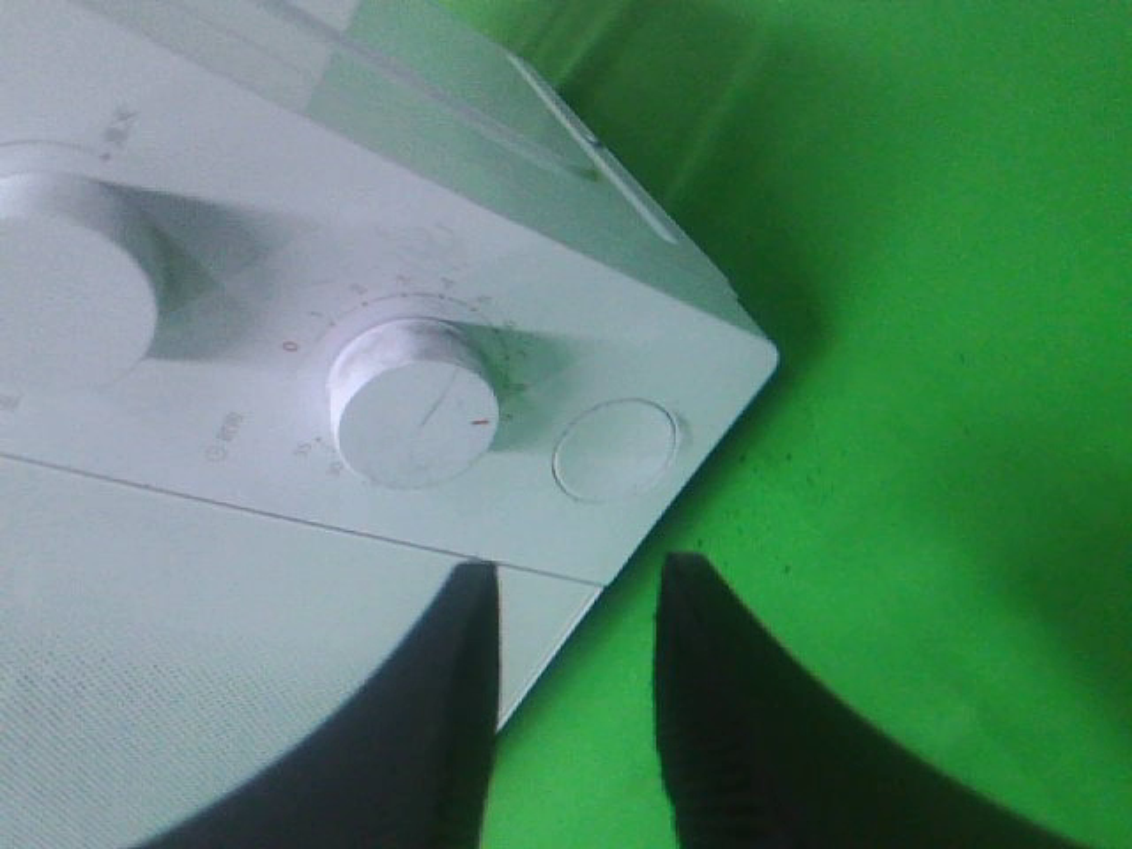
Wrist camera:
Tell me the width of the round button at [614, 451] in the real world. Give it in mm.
34
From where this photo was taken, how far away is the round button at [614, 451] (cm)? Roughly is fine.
23
